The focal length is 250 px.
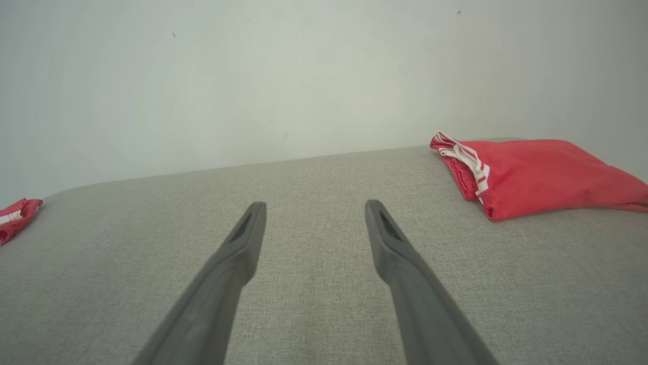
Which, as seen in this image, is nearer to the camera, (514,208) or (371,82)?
(514,208)

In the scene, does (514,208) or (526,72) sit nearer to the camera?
(514,208)

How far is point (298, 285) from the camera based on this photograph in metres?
0.219

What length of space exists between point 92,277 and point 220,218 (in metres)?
0.147

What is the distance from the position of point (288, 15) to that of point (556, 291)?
57.6cm

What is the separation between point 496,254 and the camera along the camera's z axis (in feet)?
0.713

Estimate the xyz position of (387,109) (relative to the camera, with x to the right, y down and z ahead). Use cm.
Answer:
(13.9, -20.4, 55.2)

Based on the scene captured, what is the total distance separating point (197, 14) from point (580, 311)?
704 millimetres

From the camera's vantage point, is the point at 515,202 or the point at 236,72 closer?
the point at 515,202

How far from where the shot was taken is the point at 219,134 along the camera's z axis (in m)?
0.602

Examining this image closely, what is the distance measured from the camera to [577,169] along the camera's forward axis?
0.276m

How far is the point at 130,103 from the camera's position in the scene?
1.876 ft

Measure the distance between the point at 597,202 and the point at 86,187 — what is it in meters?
0.848

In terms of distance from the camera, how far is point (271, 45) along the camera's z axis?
49.9 centimetres

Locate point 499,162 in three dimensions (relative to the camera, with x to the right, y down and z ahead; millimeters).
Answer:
(206, -44, 286)

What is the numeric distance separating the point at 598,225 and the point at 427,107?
0.392m

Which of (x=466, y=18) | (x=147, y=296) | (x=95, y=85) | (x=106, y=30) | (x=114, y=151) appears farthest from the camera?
(x=114, y=151)

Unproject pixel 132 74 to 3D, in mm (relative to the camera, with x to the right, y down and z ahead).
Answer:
(-437, -286, 539)

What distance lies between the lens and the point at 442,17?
1.502ft

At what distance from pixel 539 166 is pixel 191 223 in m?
0.433

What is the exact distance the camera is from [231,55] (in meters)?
0.511

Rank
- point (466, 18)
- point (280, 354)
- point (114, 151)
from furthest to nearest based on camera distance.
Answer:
point (114, 151) → point (466, 18) → point (280, 354)

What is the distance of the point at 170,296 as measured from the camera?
0.740 ft
